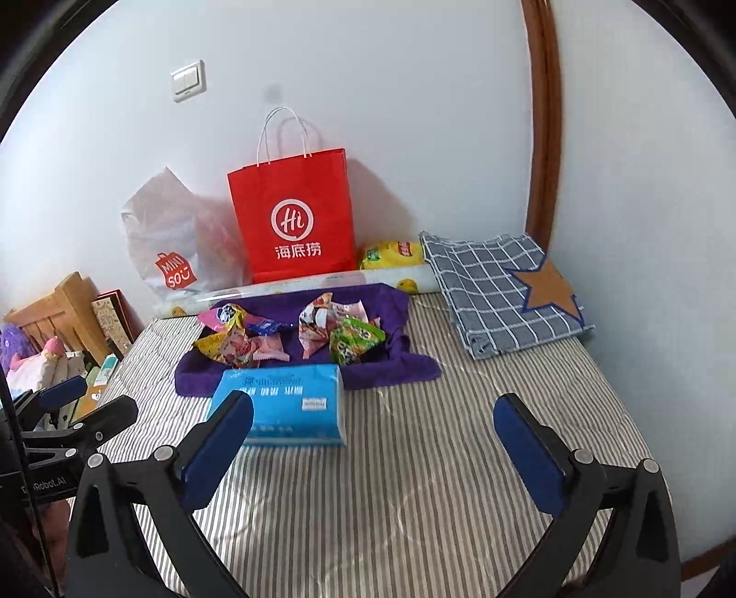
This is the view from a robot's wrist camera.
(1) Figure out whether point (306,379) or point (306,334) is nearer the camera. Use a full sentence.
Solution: Of point (306,379) and point (306,334), the one nearer the lens is point (306,379).
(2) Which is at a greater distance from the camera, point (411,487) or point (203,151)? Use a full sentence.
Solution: As for point (411,487) and point (203,151), the farther away is point (203,151).
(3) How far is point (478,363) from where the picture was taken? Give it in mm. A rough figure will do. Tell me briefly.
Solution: The depth of point (478,363) is 389mm.
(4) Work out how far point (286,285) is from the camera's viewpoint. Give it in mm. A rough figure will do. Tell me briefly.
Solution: Point (286,285) is at a depth of 527mm.
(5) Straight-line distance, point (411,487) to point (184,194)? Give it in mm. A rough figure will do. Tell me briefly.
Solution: The distance from point (411,487) to point (184,194) is 631mm.
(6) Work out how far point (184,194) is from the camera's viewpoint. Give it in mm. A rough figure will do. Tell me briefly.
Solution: By my estimate, point (184,194) is 447mm from the camera.
